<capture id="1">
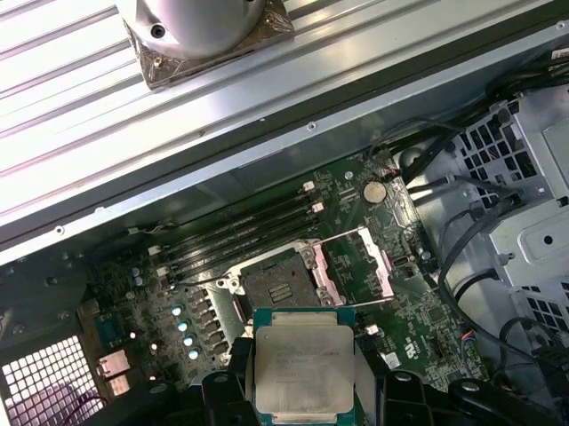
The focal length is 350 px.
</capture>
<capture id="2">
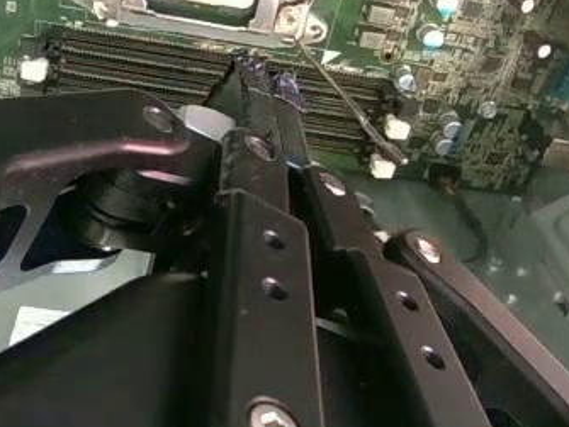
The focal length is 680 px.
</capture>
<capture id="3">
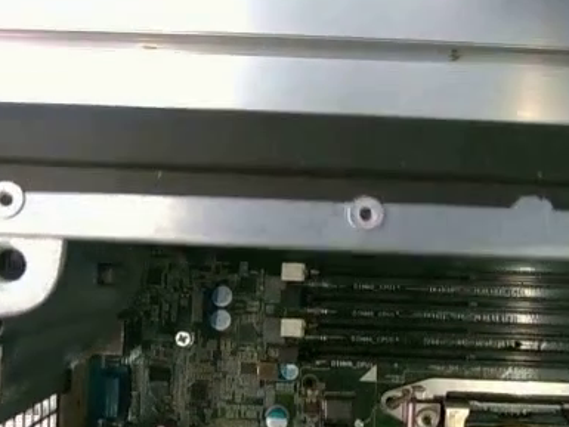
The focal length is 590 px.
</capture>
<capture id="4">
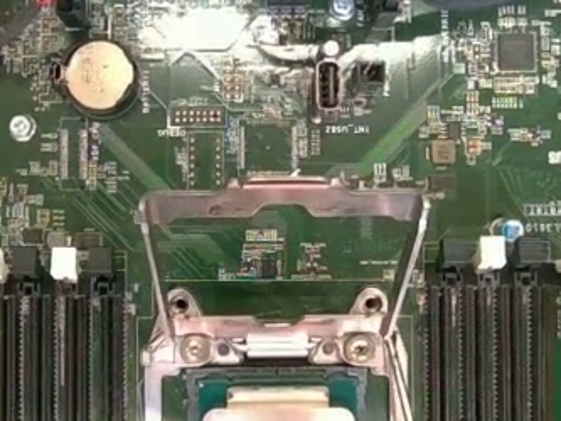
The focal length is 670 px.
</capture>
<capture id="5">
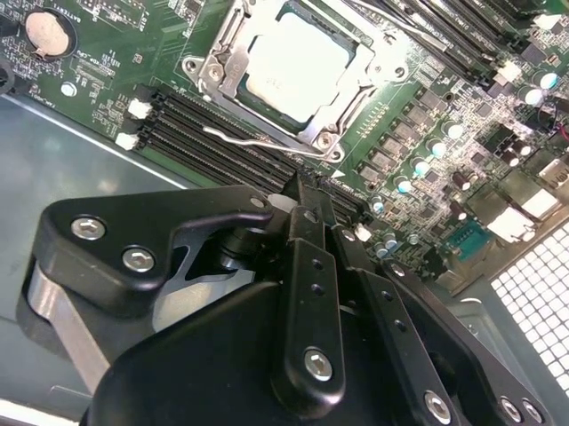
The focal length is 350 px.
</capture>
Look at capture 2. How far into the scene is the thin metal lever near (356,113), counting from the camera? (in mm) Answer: 277 mm
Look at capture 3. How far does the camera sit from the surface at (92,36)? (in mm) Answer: 259 mm
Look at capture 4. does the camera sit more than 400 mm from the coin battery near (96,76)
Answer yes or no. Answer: no
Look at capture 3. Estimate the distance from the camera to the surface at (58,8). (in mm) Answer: 258 mm
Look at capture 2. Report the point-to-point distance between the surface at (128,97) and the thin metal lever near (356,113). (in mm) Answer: 179 mm
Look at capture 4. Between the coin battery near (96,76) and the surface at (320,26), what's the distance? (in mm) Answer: 67 mm
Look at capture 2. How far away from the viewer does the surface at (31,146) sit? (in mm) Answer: 86 mm
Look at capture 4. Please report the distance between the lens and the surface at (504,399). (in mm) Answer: 191 mm
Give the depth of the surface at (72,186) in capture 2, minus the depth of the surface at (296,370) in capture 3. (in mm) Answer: -112 mm
